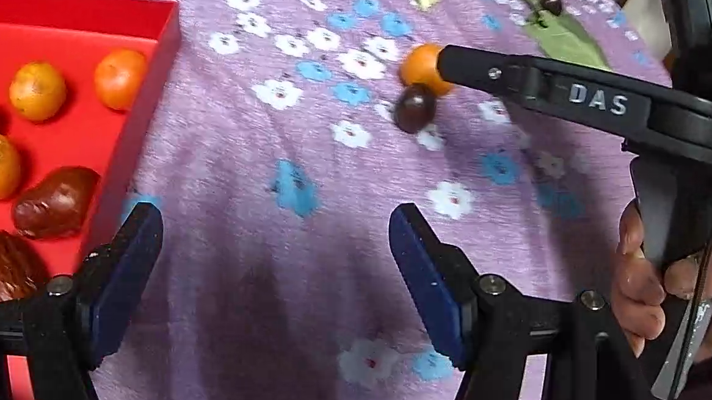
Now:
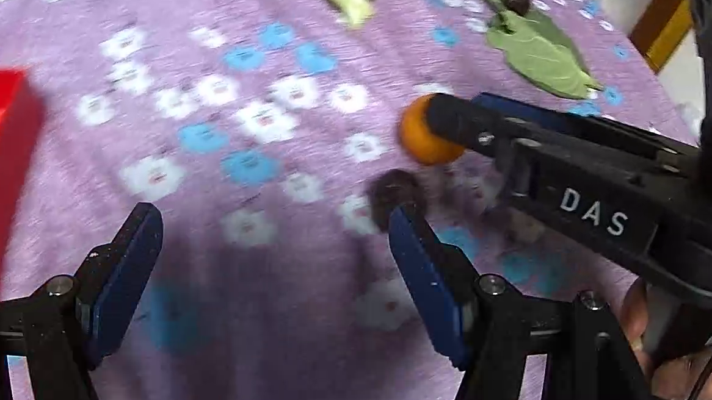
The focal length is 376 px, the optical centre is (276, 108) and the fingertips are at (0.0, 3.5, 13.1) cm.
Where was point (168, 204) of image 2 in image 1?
[289, 112]
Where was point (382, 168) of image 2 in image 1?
[446, 106]
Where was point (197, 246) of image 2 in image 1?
[313, 142]
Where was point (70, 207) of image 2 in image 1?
[208, 109]
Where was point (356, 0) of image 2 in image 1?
out of view
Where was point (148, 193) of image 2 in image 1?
[274, 104]
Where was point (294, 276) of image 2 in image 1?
[385, 170]
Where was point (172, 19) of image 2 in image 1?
out of view
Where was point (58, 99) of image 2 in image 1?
[190, 34]
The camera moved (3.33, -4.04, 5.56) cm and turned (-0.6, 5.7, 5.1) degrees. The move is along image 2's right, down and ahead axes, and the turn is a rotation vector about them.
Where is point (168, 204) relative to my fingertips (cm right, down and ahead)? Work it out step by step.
Same point in image 1: (289, 112)
Lens distortion: small
Corrected for the turn = (289, 112) rotated by (0.6, -5.7, -5.1) degrees = (252, 109)
Disparity in y = 109 − 204 = -95 px
Pixels from centre = 109 − 108 = 1 px
Depth = (focal length × move down − pixels from centre × move ahead) ÷ disparity = (376 × (-4.04) − 1 × 5.56) ÷ (-95) = (-1519.04 − 5.56) ÷ (-95) = -1524.6 ÷ (-95) = 16.0 cm
Right of the camera ≈ -4.9 cm
Down from the camera ≈ 4.4 cm
Offset = (right, down, depth) − fingertips = (-4.9, 4.4, 16.0) − (0.0, 3.5, 13.1) = (-4.9, 0.9, 2.9) cm
Between the fingers? no
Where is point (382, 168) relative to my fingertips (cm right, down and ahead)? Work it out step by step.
Same point in image 1: (446, 106)
Lens distortion: small
Corrected for the turn = (446, 106) rotated by (0.6, -5.7, -5.1) degrees = (402, 89)
Disparity in y = 89 − 168 = -79 px
Pixels from centre = 89 − 108 = -19 px
Depth = (focal length × move down − pixels from centre × move ahead) ÷ disparity = (376 × (-4.04) − (-19) × 5.56) ÷ (-79) = (-1519.04 − (-105.64)) ÷ (-79) = -1413.4 ÷ (-79) = 17.9 cm
Right of the camera ≈ 5.2 cm
Down from the camera ≈ 3.0 cm
Offset = (right, down, depth) − fingertips = (5.2, 3.0, 17.9) − (0.0, 3.5, 13.1) = (5.2, -0.5, 4.8) cm
Between the fingers? no
